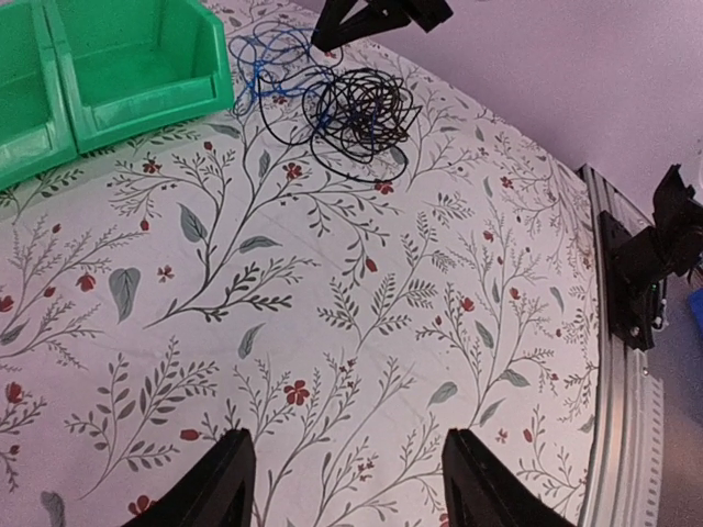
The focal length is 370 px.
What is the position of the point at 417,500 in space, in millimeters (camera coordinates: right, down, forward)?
(40, 139, 182)

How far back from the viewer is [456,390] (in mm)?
228

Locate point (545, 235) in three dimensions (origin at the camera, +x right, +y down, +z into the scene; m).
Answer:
(0.205, -0.024, 0.353)

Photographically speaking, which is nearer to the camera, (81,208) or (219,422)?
(219,422)

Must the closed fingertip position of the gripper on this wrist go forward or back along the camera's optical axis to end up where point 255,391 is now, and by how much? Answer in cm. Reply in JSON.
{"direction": "forward", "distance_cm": 9.4}

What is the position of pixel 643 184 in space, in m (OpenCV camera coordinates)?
(0.491, -0.122, 0.482)

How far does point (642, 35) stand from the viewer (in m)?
0.332

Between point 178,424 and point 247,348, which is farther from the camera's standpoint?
point 247,348

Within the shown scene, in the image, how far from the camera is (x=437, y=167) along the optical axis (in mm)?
344

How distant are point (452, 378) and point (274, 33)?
0.410m

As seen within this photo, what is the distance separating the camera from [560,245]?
1.170ft

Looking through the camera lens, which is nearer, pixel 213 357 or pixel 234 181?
pixel 213 357

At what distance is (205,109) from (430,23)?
18.2 cm

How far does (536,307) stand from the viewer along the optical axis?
0.961 feet

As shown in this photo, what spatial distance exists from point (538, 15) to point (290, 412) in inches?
21.22

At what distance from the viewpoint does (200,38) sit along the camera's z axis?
0.240 meters

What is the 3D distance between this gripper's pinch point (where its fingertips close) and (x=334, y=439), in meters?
0.105

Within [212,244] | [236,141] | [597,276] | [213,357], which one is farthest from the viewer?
[597,276]

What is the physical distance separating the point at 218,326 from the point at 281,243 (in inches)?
2.77

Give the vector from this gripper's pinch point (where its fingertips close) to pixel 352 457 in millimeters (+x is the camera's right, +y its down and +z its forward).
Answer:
(2, 57, 91)

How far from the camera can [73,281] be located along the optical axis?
178 mm

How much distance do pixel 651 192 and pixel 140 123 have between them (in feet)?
2.313

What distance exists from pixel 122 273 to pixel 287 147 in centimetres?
16.1

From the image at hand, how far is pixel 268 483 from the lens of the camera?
164 mm

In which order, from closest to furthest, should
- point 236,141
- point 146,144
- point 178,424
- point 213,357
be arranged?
point 178,424 < point 213,357 < point 146,144 < point 236,141

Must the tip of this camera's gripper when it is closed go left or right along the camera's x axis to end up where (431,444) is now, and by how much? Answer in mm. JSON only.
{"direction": "right", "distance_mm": 50}

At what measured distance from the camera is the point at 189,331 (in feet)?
0.627
